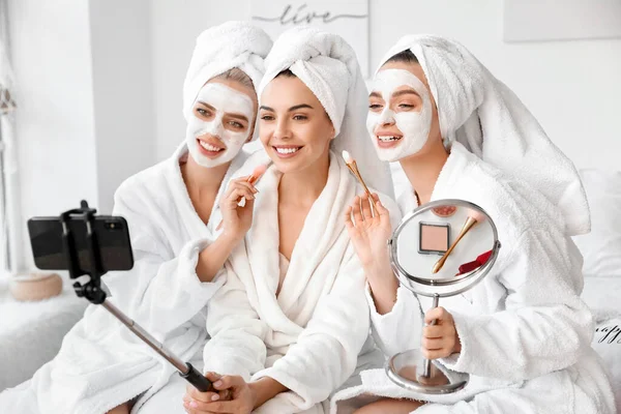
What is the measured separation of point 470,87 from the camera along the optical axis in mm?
1210

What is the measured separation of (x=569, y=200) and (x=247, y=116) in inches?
25.6

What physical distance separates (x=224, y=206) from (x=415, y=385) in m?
0.53

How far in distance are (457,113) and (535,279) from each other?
0.32 m

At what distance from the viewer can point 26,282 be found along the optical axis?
6.98 feet

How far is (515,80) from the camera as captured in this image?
2.58 meters

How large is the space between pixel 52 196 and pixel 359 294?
140 centimetres

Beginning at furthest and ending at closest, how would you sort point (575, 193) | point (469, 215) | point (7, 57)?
1. point (7, 57)
2. point (575, 193)
3. point (469, 215)

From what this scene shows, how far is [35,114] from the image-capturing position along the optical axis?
229cm

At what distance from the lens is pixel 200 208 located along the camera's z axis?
1.52 meters

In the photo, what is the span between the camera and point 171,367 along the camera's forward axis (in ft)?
4.33

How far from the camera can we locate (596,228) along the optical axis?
2277 mm

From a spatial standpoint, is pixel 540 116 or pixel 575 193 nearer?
pixel 575 193

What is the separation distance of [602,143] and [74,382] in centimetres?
206

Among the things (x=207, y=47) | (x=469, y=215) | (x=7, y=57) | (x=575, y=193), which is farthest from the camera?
(x=7, y=57)

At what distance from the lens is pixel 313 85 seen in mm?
1304

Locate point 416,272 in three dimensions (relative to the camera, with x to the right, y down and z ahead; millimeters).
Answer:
(152, 94, 993)

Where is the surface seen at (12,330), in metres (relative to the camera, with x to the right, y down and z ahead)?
(-0.82, 0.34, 1.90)

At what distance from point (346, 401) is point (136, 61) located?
1.89 meters

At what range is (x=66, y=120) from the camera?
7.48 ft

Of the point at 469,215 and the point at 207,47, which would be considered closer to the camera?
the point at 469,215

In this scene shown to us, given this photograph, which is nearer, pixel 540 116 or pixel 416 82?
pixel 416 82

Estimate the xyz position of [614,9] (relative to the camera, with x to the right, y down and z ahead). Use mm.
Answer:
(1082, -702, 2465)
